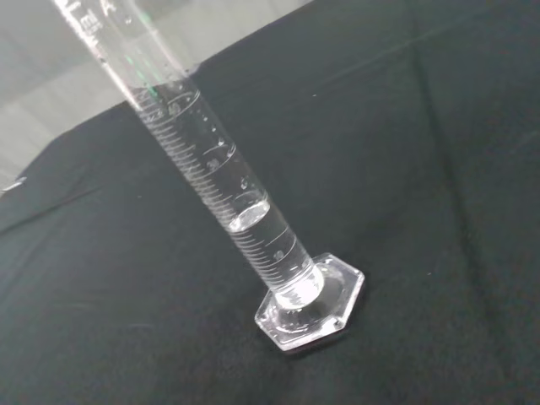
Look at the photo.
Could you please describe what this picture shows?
A clear graduated cylinder with a hexagonal base, partly filled with a clear liquid, is on a black surface with a grey area behind it.
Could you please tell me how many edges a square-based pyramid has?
A square-based pyramid has eight edges.
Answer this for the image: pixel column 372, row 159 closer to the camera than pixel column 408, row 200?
No.
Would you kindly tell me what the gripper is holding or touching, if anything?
No gripper can be seen in the photo, and nothing appears to be held.
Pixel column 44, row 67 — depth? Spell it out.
One hundred sixty-eight centimetres.
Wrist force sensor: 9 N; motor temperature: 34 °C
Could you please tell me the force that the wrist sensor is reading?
The wrist force sensor is reading 9 N.
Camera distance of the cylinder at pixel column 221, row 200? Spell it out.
Twenty-three centimetres.
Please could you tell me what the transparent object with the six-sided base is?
A graduated cylinder
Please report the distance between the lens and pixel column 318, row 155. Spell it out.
Forty centimetres.
